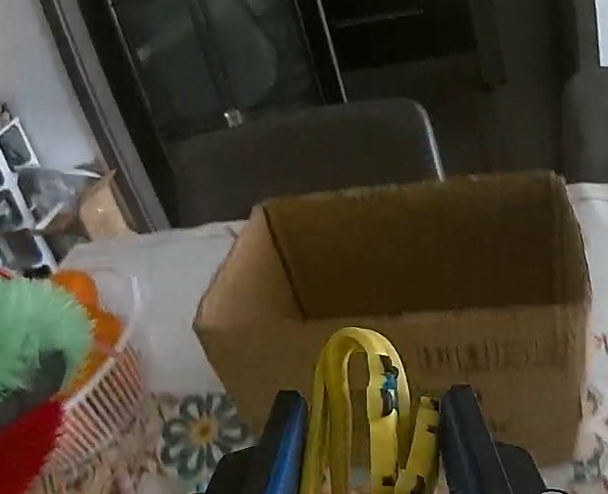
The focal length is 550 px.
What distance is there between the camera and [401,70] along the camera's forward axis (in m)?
3.247

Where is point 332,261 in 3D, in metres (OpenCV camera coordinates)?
(0.024, 0.012, 0.451)

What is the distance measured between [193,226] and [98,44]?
1206 mm

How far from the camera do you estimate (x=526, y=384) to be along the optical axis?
281 mm

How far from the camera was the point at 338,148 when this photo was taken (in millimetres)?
688

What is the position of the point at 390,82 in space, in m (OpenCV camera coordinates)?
(0.498, -0.984, 3.126)

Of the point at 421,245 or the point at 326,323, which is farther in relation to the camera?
the point at 421,245

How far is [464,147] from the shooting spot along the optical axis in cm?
222.4

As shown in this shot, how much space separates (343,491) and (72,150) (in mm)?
1946

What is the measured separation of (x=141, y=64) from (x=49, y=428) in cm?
174.5

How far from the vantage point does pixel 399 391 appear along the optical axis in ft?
0.350

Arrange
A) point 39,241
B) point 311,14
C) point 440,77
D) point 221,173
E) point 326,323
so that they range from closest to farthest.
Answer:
1. point 326,323
2. point 221,173
3. point 311,14
4. point 39,241
5. point 440,77

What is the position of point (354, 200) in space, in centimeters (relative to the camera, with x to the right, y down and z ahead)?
(3.8, -3.5, 41.1)

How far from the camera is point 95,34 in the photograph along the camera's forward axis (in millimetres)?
1634

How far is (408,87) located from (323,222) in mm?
2780

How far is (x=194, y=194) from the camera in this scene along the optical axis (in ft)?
2.545

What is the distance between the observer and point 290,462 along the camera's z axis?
0.090 meters

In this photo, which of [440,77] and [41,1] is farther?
[440,77]

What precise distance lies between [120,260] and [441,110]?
219.0cm

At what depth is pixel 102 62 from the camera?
168.7 cm

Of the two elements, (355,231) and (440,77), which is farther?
(440,77)

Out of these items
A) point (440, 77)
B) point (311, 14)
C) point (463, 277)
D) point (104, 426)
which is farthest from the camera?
point (440, 77)

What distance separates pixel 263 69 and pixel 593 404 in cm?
144.8
